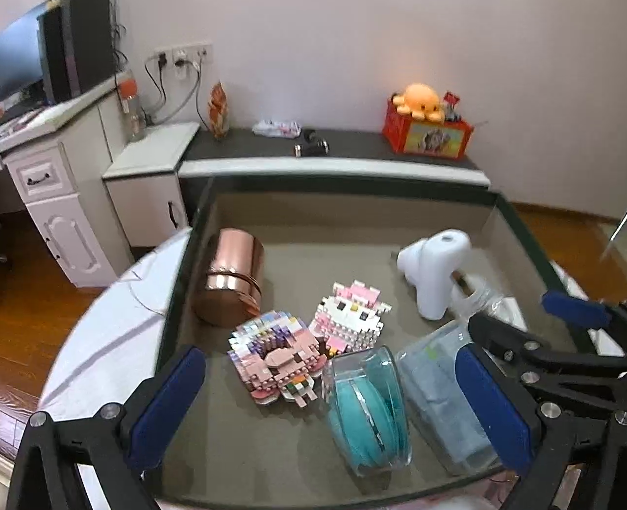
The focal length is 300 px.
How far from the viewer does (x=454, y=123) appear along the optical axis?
3.454 ft

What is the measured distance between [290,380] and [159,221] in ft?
3.525

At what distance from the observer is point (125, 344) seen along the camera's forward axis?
18.5 centimetres

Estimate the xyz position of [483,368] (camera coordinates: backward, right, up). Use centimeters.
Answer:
(-8.5, 5.7, -3.8)

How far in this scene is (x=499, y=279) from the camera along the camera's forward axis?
253mm

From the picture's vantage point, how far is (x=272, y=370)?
16.3cm

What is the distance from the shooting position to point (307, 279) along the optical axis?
0.785 ft

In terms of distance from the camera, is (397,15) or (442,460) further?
(397,15)

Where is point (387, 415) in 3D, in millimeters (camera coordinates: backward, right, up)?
(-125, 34, -75)

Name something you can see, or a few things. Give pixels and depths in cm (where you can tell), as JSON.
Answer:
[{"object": "copper tin", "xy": [232, 279], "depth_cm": 18.0}, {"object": "glass table", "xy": [286, 471]}]

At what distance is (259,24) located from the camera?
88.7 cm

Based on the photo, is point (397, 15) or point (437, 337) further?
point (397, 15)

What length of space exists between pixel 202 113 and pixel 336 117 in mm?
575

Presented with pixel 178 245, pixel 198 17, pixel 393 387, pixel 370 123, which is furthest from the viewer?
pixel 370 123

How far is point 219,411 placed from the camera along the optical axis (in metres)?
0.161

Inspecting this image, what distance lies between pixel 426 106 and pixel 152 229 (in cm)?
115.2

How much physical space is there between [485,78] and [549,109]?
1.658 ft

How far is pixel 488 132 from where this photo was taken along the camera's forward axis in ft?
4.183
